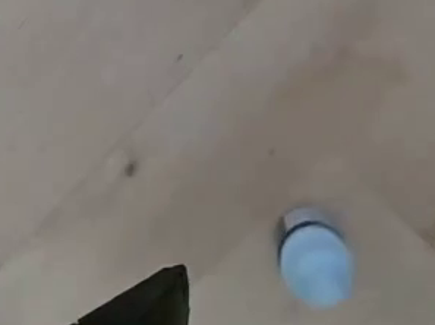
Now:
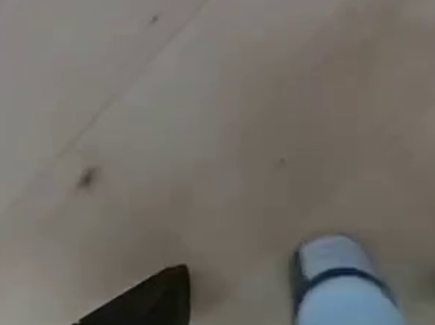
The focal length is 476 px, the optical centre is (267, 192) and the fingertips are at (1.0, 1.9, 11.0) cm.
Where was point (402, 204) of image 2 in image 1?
[355, 181]
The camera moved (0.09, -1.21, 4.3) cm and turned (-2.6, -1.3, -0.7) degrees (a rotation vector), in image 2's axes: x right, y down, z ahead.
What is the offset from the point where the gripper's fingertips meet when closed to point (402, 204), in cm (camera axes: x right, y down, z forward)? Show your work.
Same point in image 1: (355, 181)
Lens distortion: small
Corrected for the turn = (355, 181) rotated by (2.6, 1.3, 0.7) degrees = (367, 160)
Parallax in y = 160 - 204 = -44 px
Pixels from centre = 160 - 192 = -32 px
Depth = (focal length · move down - pixels from centre · move ahead) / parallax = (476 · (-1.21) - (-32) · 4.3) / (-44) = (-575.96 - (-137.6)) / (-44) = -438.36 / (-44) = 10.0 cm
Right of the camera = (x - centre x) · depth / focal length = (402 - 267) · 10.0 / 476 = 2.8 cm
Down from the camera = (y - centre y) · depth / focal length = (204 - 192) · 10.0 / 476 = 0.3 cm
From the fingertips = (right, down, depth) - fingertips = (2.8, 0.3, 10.0) - (1.0, 1.9, 11.0) = (1.8, -1.6, -1.0) cm
Would the fingertips close on that exact spot? no
